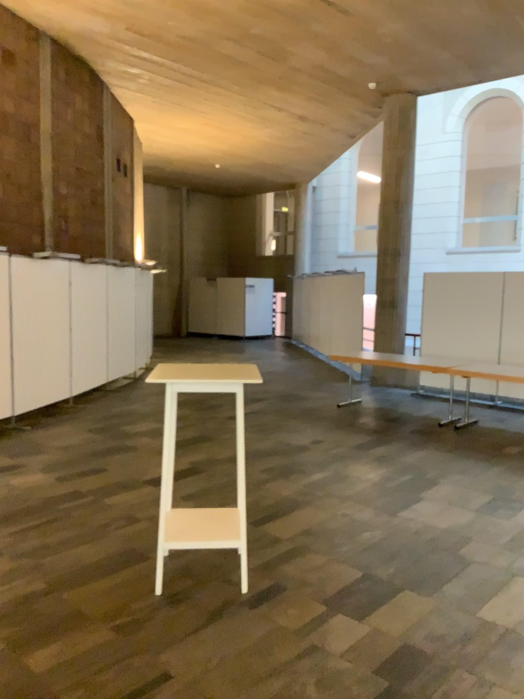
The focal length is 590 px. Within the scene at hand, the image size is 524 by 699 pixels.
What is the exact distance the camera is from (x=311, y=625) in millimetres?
2863

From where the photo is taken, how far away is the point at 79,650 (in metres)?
2.64

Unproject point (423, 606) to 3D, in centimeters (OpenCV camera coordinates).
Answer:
(85, 138, 306)

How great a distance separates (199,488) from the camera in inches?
178

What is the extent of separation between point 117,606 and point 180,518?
58 centimetres

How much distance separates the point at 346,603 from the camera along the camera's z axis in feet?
10.0

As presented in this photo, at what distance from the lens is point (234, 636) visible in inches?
109

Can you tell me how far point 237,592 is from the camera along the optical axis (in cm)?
314

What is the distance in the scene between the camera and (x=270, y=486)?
4770mm

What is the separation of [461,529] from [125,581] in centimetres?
226

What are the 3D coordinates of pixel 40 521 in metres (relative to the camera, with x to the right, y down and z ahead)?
(-1.50, 1.23, 4.00)

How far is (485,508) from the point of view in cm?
439

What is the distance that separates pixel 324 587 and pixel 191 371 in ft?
4.58

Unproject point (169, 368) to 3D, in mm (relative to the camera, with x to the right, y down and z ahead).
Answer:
(-496, 145, 3166)

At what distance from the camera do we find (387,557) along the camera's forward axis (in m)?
3.59
